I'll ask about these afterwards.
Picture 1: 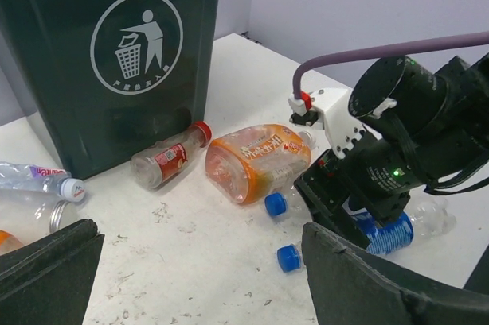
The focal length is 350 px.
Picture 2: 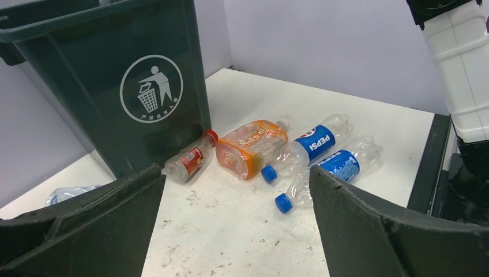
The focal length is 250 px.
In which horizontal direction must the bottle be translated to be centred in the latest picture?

Left.

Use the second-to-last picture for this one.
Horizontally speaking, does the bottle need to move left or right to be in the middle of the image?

Right.

